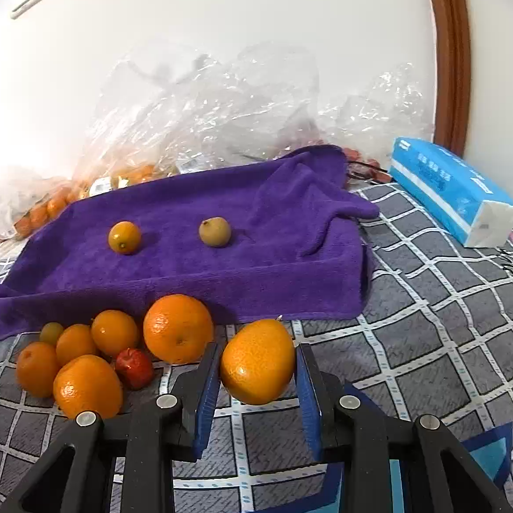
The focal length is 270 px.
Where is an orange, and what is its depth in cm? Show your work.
Location: (256, 361)
Opposite edges: (220, 362), (295, 362)
Span in the image = 295 − 220 = 75 px
Actual span ≈ 3.0 cm
Distance from the camera = focal length × actual span / span in the image = 270 × 3.0 / 75 = 10.8 cm
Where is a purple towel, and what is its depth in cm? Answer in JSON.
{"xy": [183, 264], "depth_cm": 22.3}
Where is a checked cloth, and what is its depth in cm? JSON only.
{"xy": [473, 326], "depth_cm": 13.9}
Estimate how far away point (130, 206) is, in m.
0.315
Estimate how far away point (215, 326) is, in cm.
17.5
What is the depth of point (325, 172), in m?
0.305
